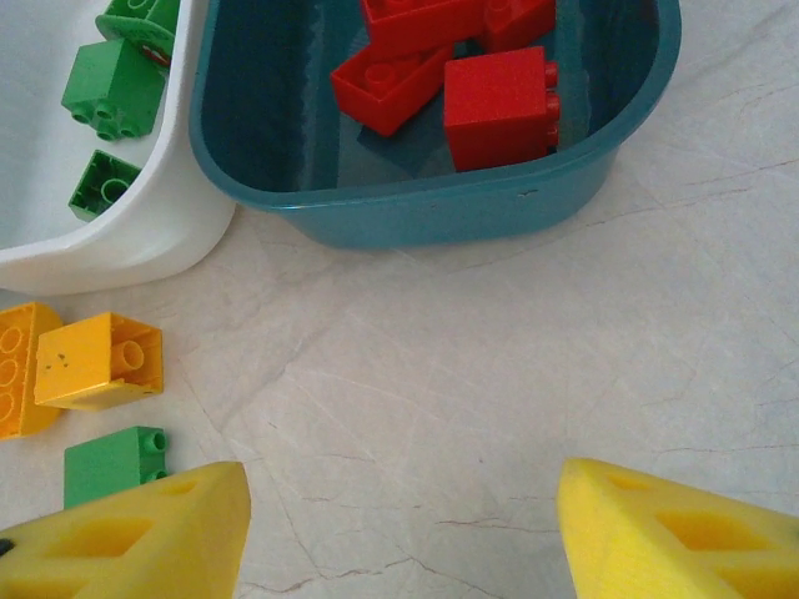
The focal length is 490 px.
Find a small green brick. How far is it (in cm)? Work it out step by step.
Pixel: (109, 464)
Opposite edges: (66, 478), (167, 446)
Size in the image = √((167 − 66)² + (478 − 446)²) = 106 px
Real size ≈ 4.3 cm
Depth = focal length × real size ÷ size in the image = 490 × 4.3 ÷ 106 = 19.9 cm
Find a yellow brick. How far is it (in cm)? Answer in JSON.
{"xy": [98, 362], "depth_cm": 20.0}
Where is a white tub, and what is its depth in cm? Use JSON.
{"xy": [159, 230], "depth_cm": 19.9}
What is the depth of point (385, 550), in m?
0.18
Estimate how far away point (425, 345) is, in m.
0.20
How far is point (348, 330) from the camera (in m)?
0.21
